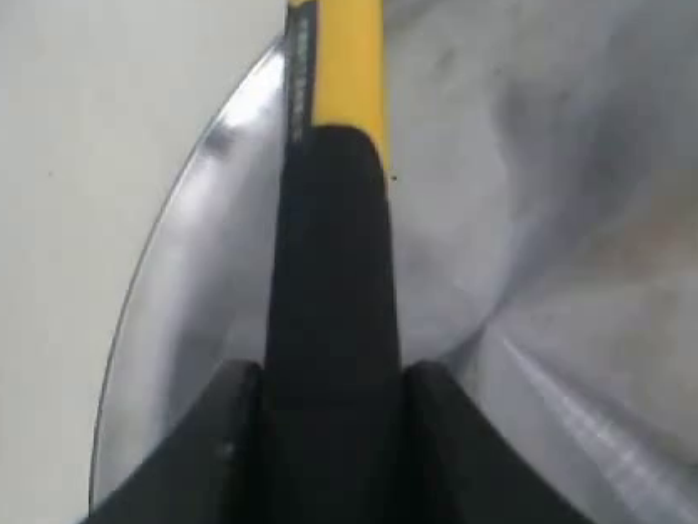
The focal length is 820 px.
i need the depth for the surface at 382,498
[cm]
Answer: about 9.4 centimeters
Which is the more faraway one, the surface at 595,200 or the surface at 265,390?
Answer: the surface at 595,200
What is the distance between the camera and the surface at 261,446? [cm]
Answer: about 10.0 centimeters
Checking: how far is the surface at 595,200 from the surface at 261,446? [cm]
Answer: about 11.7 centimeters
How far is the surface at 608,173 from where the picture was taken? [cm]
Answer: about 18.9 centimeters
